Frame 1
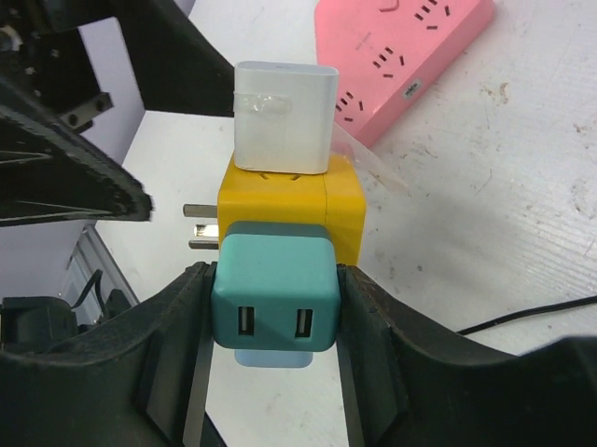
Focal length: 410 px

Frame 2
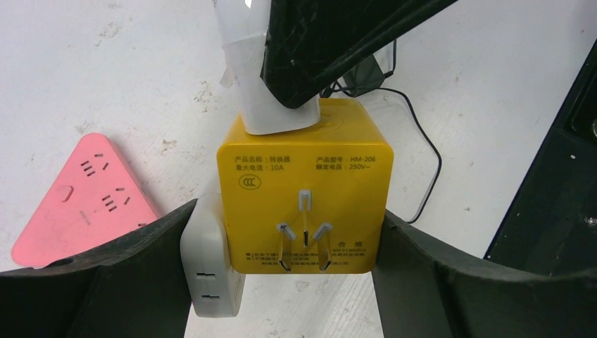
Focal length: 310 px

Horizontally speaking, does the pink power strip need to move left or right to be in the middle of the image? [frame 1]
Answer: left
